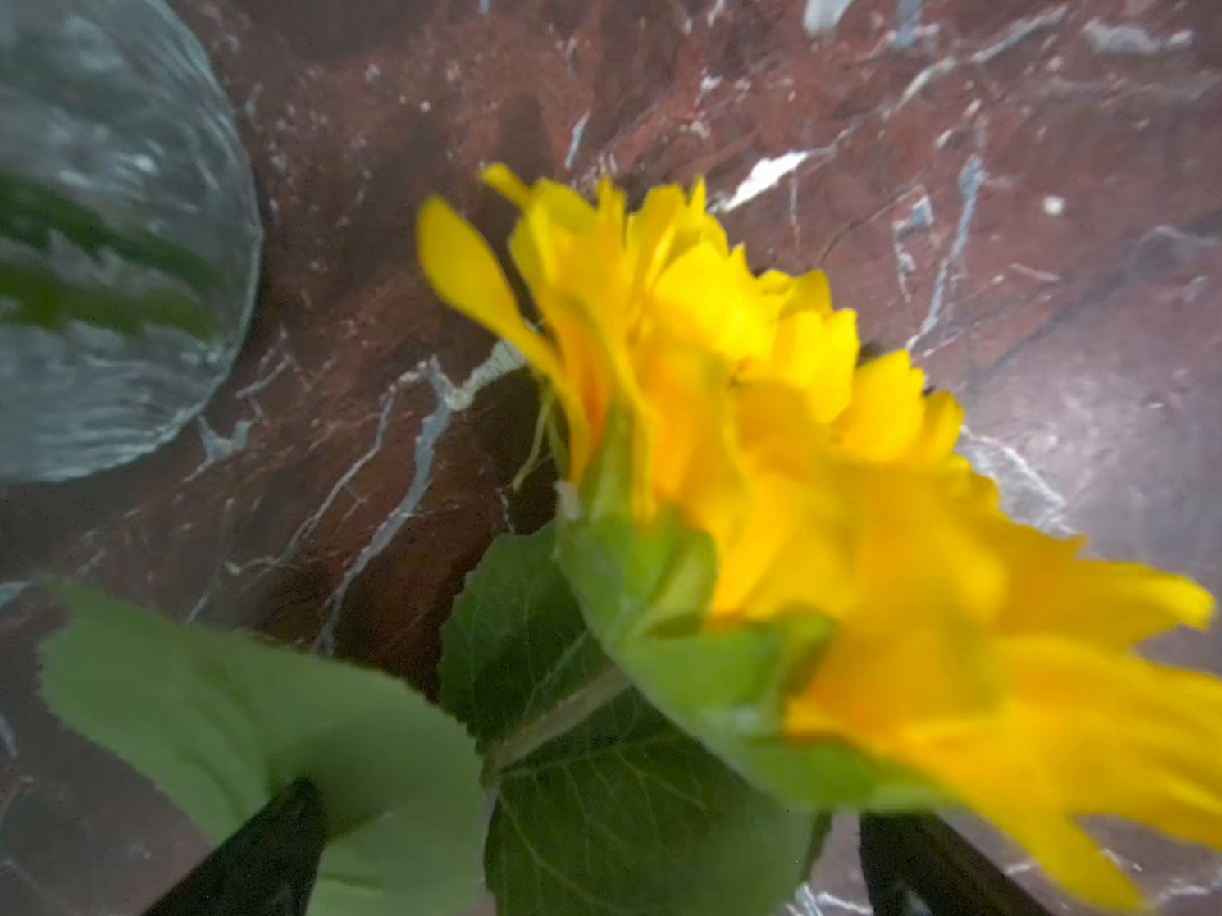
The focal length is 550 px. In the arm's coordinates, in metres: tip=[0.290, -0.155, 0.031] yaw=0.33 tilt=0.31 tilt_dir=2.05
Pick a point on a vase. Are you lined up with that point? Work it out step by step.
Vase: at (18, 255)
Going straight down, the gripper lands at: (594, 738)
Gap right in the image ≈ -0.062 m
Gap up in the image ≈ 0.081 m
Image right, in the arm's axes = (cos(yaw), sin(yaw)) = (cos(0.33), sin(0.33)) = (0.946, 0.324)
Image up, in the arm's axes = (-sin(yaw), cos(yaw)) = (-0.324, 0.946)
Move = gap right × image right + gap up × image up = -0.062 × (0.946, 0.324) + 0.081 × (-0.324, 0.946) = (-0.085, 0.057) m
Target = tip + move = (0.290, -0.155) + (-0.085, 0.057) = (0.205, -0.098) m
Distance to move = √((-0.085)² + 0.057²) = 0.102 m
Lined up (within 0.02 m)? 0.102 ≥ 0.02, so no
